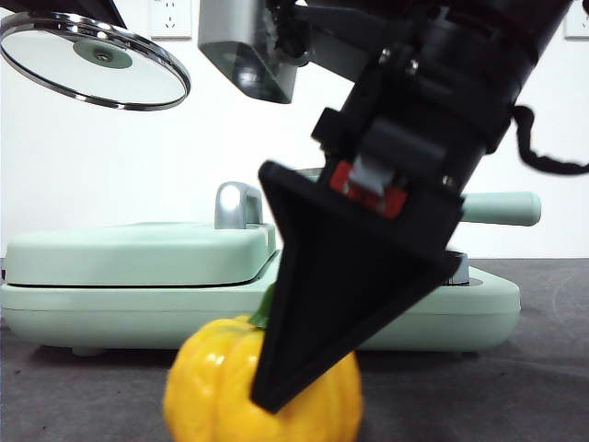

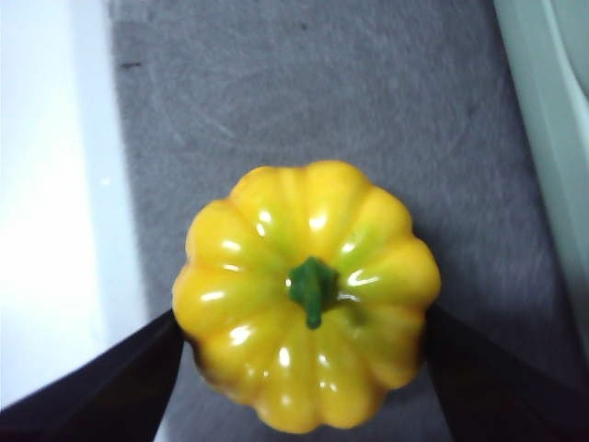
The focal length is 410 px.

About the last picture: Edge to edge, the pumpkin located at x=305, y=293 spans 6.7 centimetres.
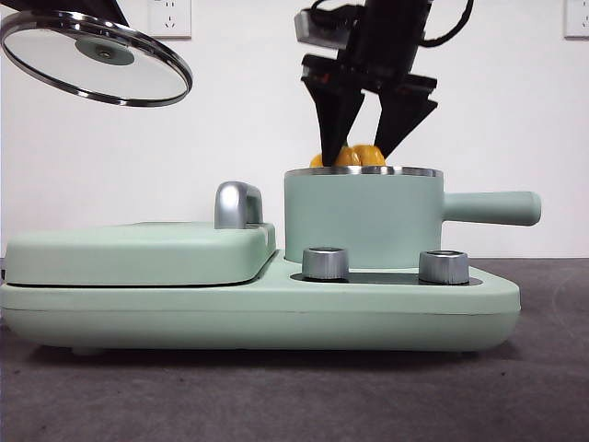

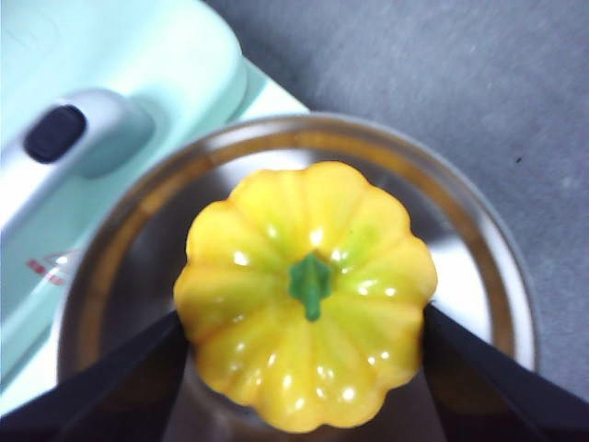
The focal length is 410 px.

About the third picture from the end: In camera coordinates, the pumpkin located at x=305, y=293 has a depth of 9.5 centimetres.
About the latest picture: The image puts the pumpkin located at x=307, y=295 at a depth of 9.8 centimetres.
